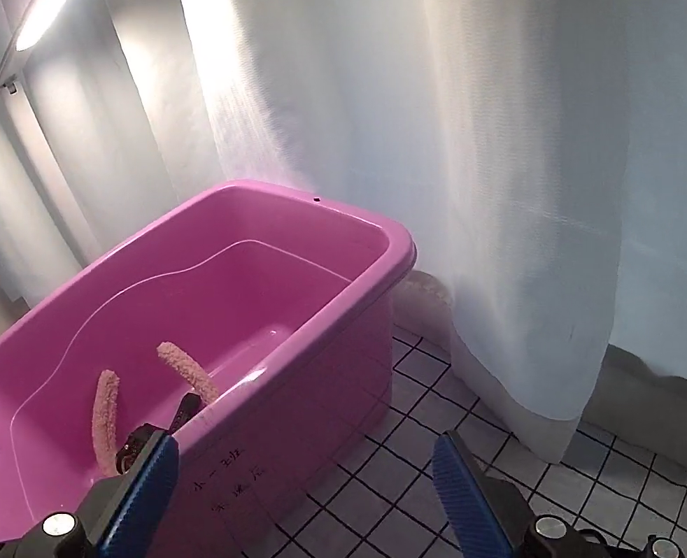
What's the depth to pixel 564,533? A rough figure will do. 0.07 m
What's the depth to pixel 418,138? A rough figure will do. 0.34 m
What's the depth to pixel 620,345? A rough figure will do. 0.30 m
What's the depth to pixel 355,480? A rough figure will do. 0.35 m
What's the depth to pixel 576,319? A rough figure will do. 0.24 m
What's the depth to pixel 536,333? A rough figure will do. 0.26 m
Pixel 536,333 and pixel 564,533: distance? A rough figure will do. 0.21 m
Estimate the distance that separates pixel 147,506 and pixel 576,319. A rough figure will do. 0.25 m
